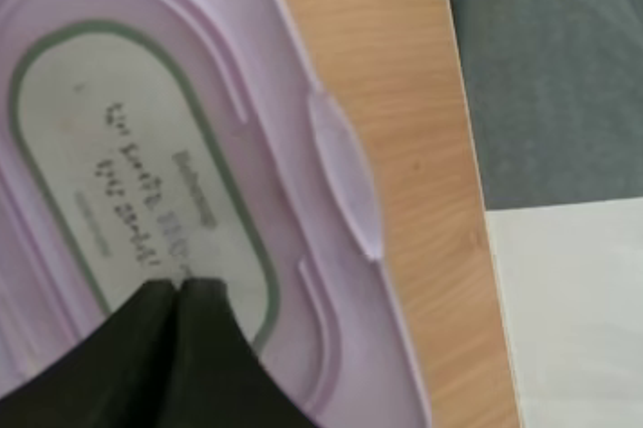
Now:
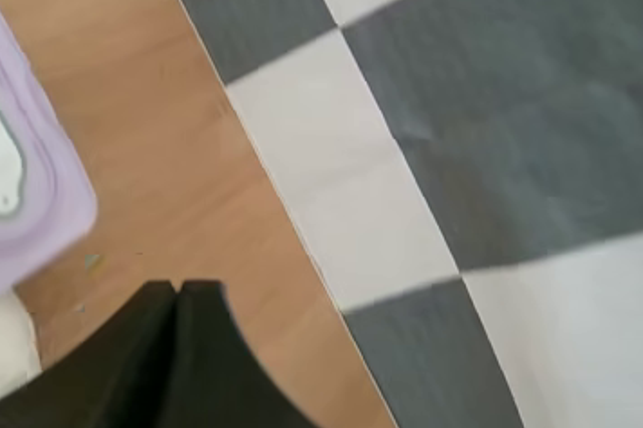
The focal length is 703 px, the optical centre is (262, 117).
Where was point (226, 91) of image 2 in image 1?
[487, 218]
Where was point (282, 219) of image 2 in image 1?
[510, 416]
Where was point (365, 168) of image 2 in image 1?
out of view
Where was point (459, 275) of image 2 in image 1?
out of view
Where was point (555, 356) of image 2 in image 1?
out of view
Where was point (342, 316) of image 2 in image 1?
out of view
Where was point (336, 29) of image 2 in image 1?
out of view
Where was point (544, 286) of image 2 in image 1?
out of view
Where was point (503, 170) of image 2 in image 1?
out of view
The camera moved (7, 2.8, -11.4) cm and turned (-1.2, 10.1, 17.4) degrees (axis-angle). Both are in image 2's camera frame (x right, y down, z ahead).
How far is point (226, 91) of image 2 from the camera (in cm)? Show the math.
Same point in image 1: (487, 218)
Lens distortion: small
Without the rotation = (487, 218) rotated by (1.2, -10.1, -17.4) degrees = (374, 149)
Shift in x = 374 - 226 = 148 px
Pixels from centre = 374 - 262 = 112 px
Depth = (focal length × move right - pixels from centre × move ahead) / shift = (703 × 7 - 112 × (-11.4)) / 148 = (4921 - (-1276.8)) / 148 = 6197.8 / 148 = 41.9 cm
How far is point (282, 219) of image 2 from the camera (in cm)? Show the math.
Same point in image 1: (510, 416)
Lens distortion: small
Without the rotation = (510, 416) rotated by (1.2, -10.1, -17.4) degrees = (448, 319)
Shift in x = 448 - 282 = 166 px
Pixels from centre = 448 - 262 = 186 px
Depth = (focal length × move right - pixels from centre × move ahead) / shift = (703 × 7 - 186 × (-11.4)) / 166 = (4921 - (-2120.4)) / 166 = 7041.4 / 166 = 42.4 cm
